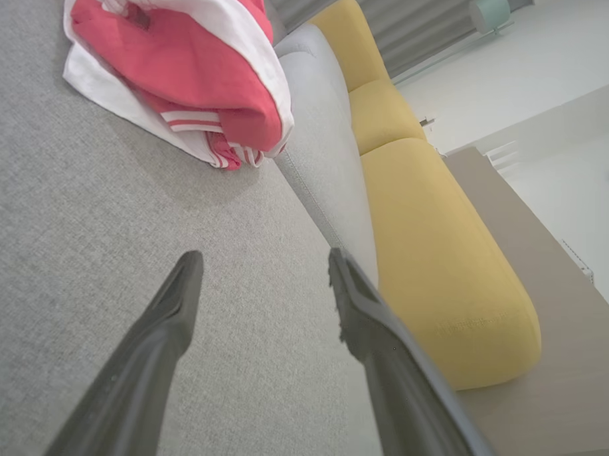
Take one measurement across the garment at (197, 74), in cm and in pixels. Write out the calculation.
Physical span ≈ 13.8 cm
Edge pixels: (63, 74), (284, 74)
Span in pixels = 284 − 63 = 221 px
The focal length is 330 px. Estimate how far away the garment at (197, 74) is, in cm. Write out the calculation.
Distance from the camera = focal length × physical span ÷ span in pixels = 330 × 13.8 ÷ 221 = 20.6 cm
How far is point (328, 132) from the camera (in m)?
0.935
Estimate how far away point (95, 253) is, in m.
0.160
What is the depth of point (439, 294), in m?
0.851
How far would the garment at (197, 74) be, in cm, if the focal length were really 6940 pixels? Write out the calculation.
Distance from the camera = focal length × physical span ÷ span in pixels = 6940 × 13.8 ÷ 221 = 433.4 cm
